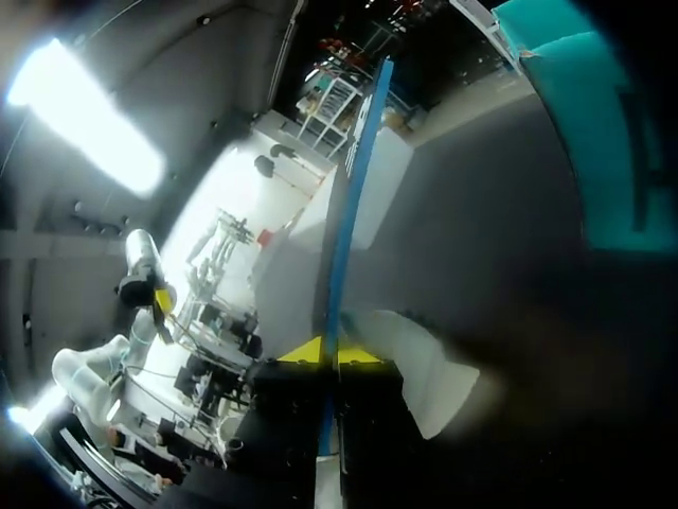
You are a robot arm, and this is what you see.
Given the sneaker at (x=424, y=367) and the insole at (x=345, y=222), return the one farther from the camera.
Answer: The sneaker is the more distant one.
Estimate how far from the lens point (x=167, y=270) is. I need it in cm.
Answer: Looks like 364.4 centimeters.
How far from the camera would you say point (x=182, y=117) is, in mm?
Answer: About 2826 millimeters.
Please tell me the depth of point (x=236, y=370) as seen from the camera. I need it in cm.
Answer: About 184.8 centimeters.
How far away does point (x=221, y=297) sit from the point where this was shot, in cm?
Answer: Roughly 399.3 centimeters from the viewpoint.
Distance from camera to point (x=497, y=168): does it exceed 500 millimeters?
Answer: No
